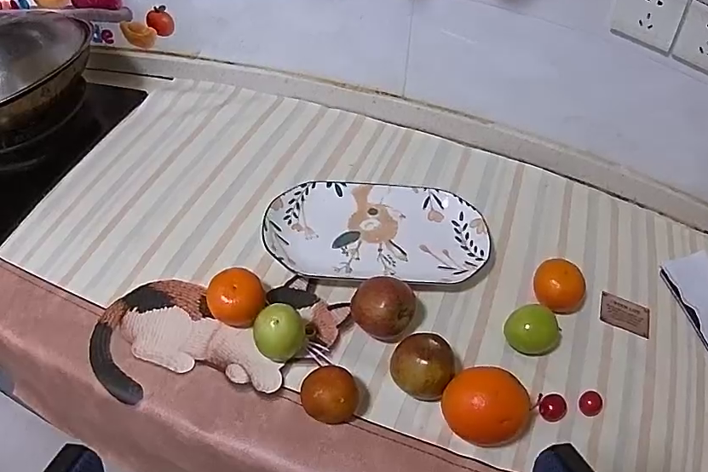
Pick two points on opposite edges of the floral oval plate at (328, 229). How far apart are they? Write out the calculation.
Real span: about 28.4 cm
Edge pixels: (261, 226), (489, 238)
Span in the image = sqrt((489 - 261)^2 + (238 - 226)^2) = 228 px
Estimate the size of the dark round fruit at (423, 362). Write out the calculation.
Real span: about 6.4 cm
Edge pixels: (406, 392), (439, 335)
Span in the image = sqrt((439 - 406)^2 + (392 - 335)^2) = 66 px
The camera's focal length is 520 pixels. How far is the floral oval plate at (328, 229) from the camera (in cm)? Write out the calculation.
Distance from the camera = focal length * real span / span in the image = 520 * 28.4 / 228 = 64.8 cm
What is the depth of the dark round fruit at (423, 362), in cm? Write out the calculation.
Distance from the camera = focal length * real span / span in the image = 520 * 6.4 / 66 = 50.4 cm
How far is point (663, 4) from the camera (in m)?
0.47
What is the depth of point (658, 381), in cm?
52.8
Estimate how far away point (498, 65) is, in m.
0.66
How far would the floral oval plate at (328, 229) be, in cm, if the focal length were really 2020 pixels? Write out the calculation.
Distance from the camera = focal length * real span / span in the image = 2020 * 28.4 / 228 = 251.6 cm
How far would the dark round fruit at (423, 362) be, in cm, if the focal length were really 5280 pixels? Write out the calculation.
Distance from the camera = focal length * real span / span in the image = 5280 * 6.4 / 66 = 512.0 cm
